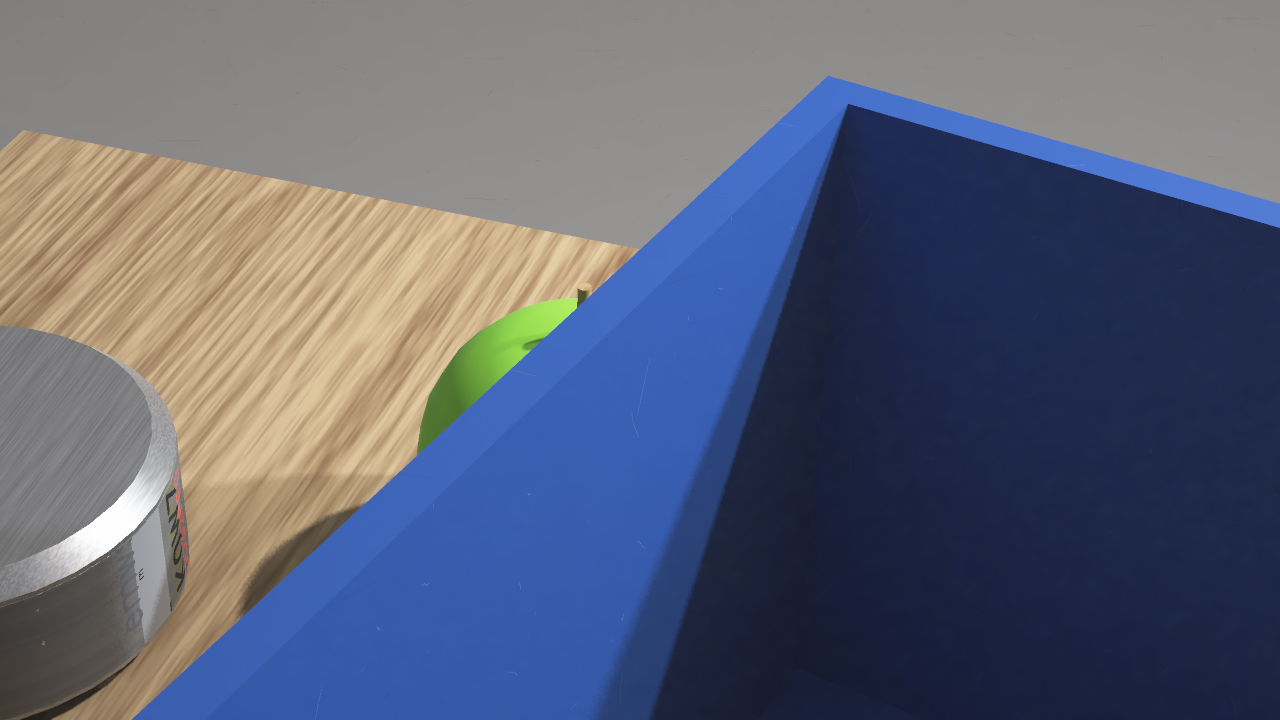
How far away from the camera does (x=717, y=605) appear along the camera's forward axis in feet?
1.191

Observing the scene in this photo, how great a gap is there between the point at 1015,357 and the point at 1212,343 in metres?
0.032

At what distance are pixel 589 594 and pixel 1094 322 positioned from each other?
0.293 feet

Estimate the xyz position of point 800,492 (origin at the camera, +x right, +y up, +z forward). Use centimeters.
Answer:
(2.7, -2.2, 38.3)

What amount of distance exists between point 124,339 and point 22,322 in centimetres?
2.4

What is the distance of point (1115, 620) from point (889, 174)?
8.4 cm

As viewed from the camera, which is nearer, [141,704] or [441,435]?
[441,435]

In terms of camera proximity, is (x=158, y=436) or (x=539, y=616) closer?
(x=539, y=616)

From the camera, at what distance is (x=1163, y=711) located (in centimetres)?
37.4

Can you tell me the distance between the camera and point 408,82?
207.0 cm

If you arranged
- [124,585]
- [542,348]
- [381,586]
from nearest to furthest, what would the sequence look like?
[381,586]
[542,348]
[124,585]

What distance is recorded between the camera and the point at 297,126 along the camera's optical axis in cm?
199.8

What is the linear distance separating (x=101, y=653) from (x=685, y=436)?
5.17 inches

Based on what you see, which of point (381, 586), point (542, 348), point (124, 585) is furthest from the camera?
point (124, 585)

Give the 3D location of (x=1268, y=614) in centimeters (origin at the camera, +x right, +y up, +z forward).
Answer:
(9.8, -4.0, 35.3)

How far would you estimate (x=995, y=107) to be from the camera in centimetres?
206.1

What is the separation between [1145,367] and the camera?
34.1 centimetres

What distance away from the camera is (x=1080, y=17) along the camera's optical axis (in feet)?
7.265

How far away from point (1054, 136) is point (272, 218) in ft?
5.113

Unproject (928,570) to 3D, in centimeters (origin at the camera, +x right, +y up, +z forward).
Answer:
(4.9, -3.6, 38.4)

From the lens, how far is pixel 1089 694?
380mm

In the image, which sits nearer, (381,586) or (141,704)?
(381,586)

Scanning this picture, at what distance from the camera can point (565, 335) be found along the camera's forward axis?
292mm
